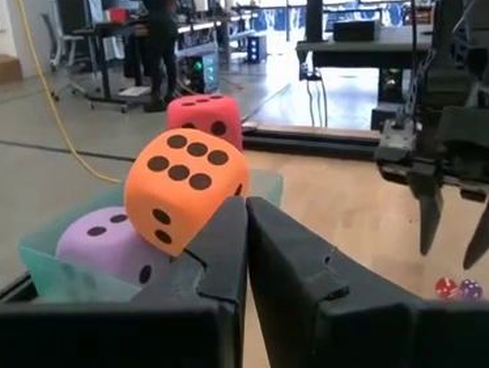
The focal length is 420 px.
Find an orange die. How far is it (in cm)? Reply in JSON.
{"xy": [190, 172], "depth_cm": 32.0}
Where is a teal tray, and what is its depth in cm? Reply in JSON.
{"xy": [67, 282], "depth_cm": 37.5}
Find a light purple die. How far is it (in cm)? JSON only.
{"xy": [102, 244], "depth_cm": 36.4}
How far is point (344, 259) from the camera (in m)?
0.07
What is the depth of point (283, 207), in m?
0.58
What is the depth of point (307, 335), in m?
0.06
